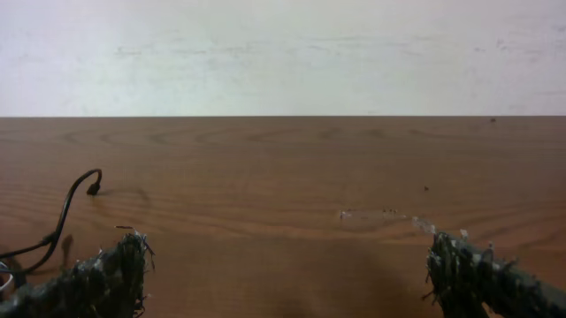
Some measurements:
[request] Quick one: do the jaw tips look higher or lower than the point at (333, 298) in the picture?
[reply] higher
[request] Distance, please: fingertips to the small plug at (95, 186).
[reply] approx. 42.1 cm
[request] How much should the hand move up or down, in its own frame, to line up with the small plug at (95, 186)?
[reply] down 14.1 cm
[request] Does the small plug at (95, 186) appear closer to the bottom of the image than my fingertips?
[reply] no
